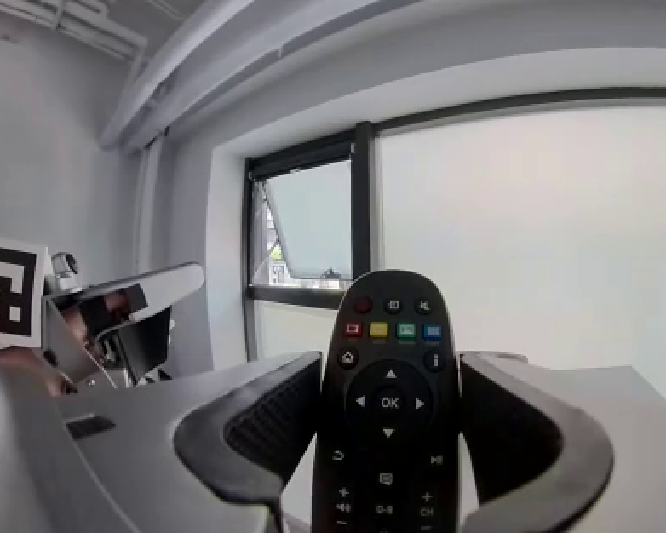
Prompt: Depth ordering question: the surface at column 235, row 193 in front of the surface at column 309, row 57 relative to the camera?
Response: no

Prompt: So how far away from us is the surface at column 326, row 118 in this picture (cm)? A rough figure will do.
Response: 110 cm

Prompt: Judging from the image, how far is the surface at column 494, row 138 from the surface at column 326, row 118 (cm)? A rough figure will do.
Response: 78 cm

Prompt: How far is the surface at column 235, row 193 from the surface at column 247, row 300 (cm)? A rough figure will do.
Response: 68 cm

Prompt: Let me know how far beyond the surface at column 614, row 179 the surface at column 177, row 128 sits along the viewing direction. Measure in cm. A rough figure will do.
Response: 104 cm

